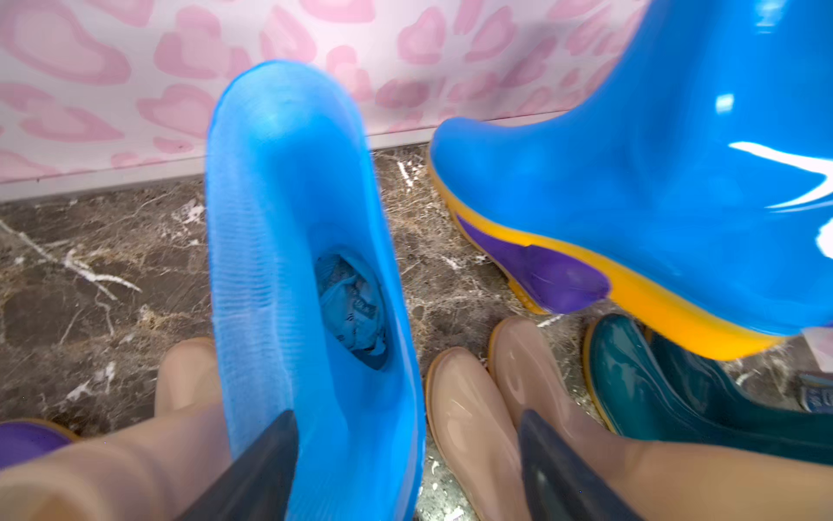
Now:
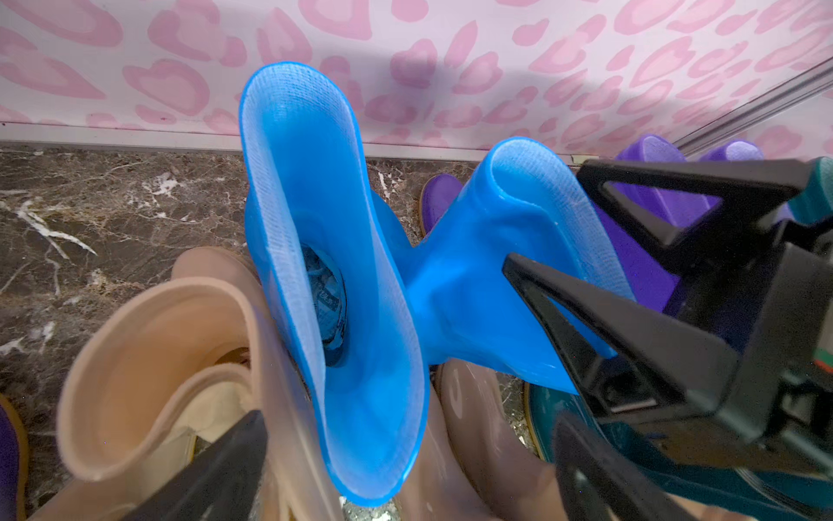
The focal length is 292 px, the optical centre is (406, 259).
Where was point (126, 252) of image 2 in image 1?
[168, 284]
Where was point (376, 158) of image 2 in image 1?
[393, 147]
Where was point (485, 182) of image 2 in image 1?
moved
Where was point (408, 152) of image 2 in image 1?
[424, 135]
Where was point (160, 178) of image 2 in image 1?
[187, 206]
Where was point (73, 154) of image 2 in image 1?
[104, 197]
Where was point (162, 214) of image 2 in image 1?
[194, 241]
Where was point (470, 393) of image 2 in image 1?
[529, 375]
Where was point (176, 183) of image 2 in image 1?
[202, 208]
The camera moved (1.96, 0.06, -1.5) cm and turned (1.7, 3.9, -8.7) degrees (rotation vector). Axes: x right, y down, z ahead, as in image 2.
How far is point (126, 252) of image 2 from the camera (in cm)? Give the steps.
Same point in image 1: (168, 284)
Lens distortion: small
With the camera's turn undone = (168, 284) rotated by (-1.7, -3.9, 8.7) degrees = (131, 254)
Parallax in x = 131 - 126 = 5 px, too small to triangulate
Estimated depth ≈ 31.5 cm
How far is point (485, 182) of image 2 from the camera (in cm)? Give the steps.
Same point in image 1: it moved, so can't triangulate
Estimated depth ≈ 14.8 cm
